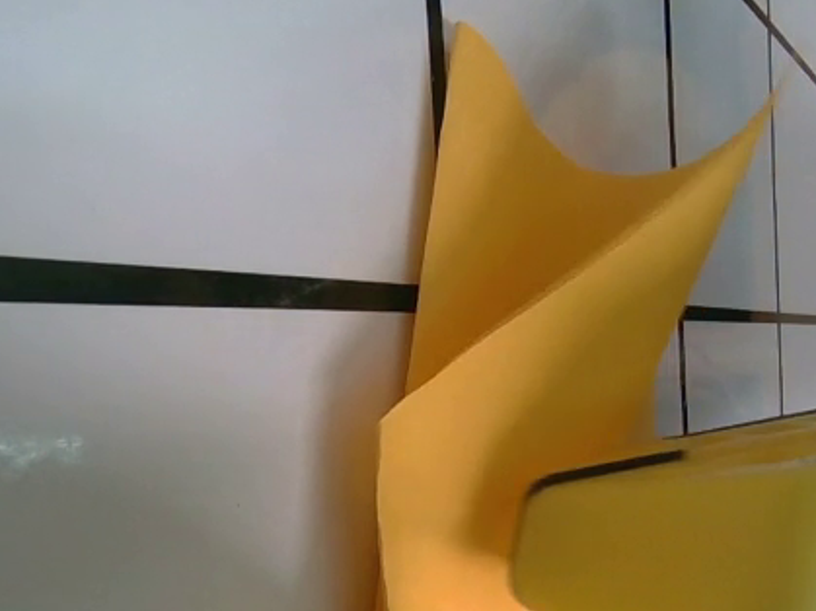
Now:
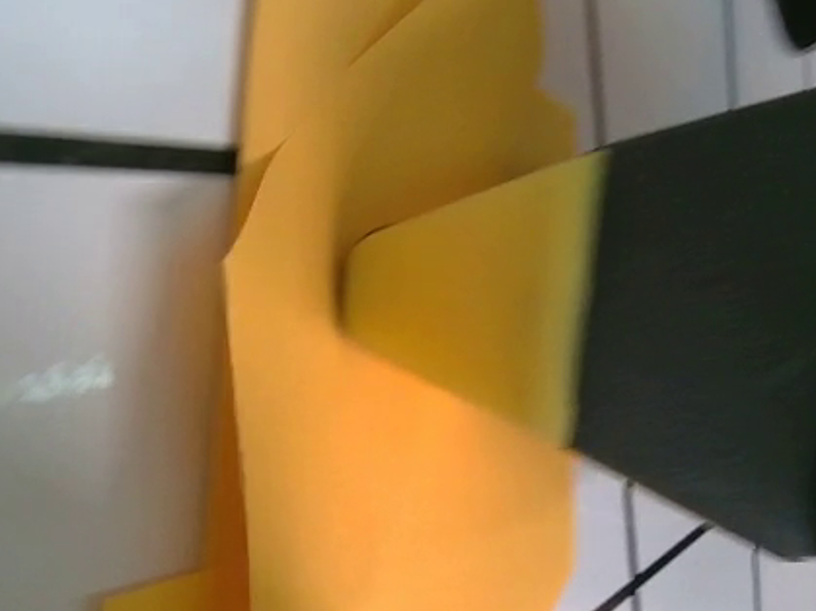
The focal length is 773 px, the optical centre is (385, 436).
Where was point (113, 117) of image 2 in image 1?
[325, 256]
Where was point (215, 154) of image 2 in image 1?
[401, 289]
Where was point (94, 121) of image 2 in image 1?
[310, 259]
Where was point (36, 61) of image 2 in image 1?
[271, 205]
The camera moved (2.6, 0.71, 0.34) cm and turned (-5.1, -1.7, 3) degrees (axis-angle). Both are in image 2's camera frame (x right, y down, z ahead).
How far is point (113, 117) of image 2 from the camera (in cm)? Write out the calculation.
Same point in image 1: (325, 256)
Lens distortion: small
With the camera's turn undone = (325, 256) rotated by (5.1, 1.7, -3) degrees = (335, 185)
Disparity in x = 335 - 113 = 222 px
Pixels from centre = 335 - 385 = -50 px
Depth = (focal length × move right - pixels from centre × move ahead) / disparity = (773 × 2.6 - (-50) × 0.34) / 222 = (2009.8 - (-17)) / 222 = 2026.8 / 222 = 9.1 cm
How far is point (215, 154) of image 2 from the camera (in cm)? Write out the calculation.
Same point in image 1: (401, 289)
Lens distortion: small
With the camera's turn undone = (401, 289) rotated by (5.1, 1.7, -3) degrees = (415, 215)
Disparity in x = 415 - 215 = 200 px
Pixels from centre = 415 - 385 = 30 px
Depth = (focal length × move right - pixels from centre × move ahead) / disparity = (773 × 2.6 - 30 × 0.34) / 200 = (2009.8 - 10.2) / 200 = 1999.6 / 200 = 10.0 cm
